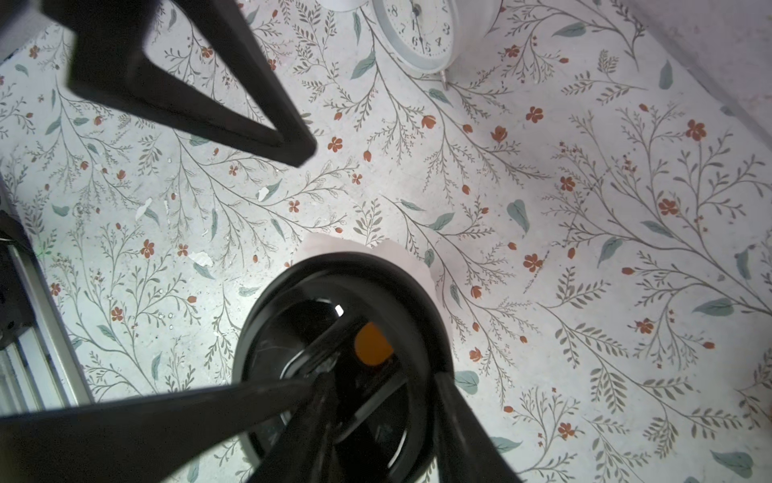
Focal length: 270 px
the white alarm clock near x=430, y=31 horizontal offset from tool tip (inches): 1.6 to the right
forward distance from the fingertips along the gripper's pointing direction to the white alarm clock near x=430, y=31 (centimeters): 24.0
